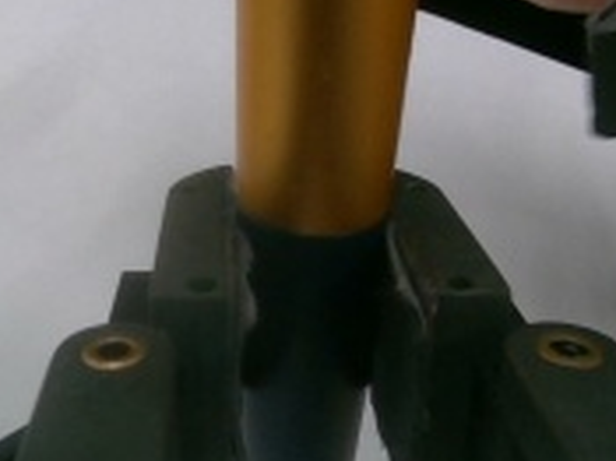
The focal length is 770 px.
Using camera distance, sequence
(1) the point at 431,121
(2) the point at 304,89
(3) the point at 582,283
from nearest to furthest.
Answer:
(2) the point at 304,89, (3) the point at 582,283, (1) the point at 431,121

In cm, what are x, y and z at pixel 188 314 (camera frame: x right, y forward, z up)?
(-1.1, 7.2, -0.8)

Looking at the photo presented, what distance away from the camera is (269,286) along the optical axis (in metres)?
0.083

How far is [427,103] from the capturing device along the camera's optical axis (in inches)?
15.96

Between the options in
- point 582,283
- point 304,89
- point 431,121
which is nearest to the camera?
point 304,89

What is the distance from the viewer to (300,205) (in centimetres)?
7.4

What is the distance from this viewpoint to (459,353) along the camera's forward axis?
7.0cm

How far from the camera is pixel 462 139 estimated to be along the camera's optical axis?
387mm

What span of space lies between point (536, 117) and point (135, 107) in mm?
227

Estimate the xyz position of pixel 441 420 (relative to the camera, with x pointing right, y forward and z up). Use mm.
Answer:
(12, 72, -17)

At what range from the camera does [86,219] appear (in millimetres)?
261

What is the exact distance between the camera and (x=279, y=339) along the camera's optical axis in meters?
0.087

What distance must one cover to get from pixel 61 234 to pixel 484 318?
20.9cm

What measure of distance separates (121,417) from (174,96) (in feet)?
0.963

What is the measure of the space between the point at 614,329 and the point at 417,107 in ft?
0.492

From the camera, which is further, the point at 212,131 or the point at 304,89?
the point at 212,131

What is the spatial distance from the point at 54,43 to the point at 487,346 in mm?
322

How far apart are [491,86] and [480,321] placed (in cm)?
39.9

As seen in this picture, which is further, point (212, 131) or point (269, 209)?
point (212, 131)

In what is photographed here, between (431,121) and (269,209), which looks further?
(431,121)

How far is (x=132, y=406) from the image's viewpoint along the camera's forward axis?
62 millimetres

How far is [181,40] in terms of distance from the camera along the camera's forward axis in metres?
0.384

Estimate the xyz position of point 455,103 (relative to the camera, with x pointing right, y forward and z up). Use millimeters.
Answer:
(78, 415, 68)
